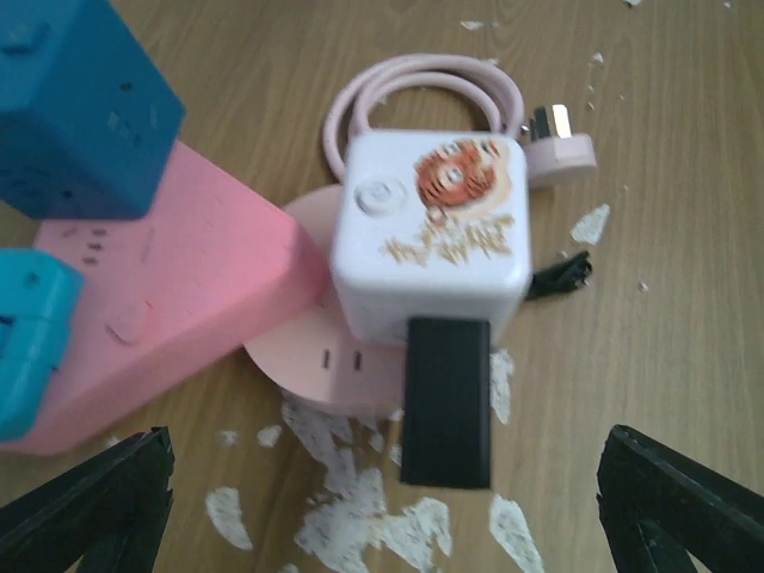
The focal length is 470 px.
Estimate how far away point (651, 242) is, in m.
0.239
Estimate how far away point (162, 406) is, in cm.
20.9
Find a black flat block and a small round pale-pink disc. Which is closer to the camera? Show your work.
Black flat block: pixel (445, 400), depth ≈ 13.3 cm
Small round pale-pink disc: pixel (310, 370), depth ≈ 18.5 cm
Compare the depths: 13.3 < 18.5
Closer to the camera: black flat block
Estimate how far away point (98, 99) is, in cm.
15.5
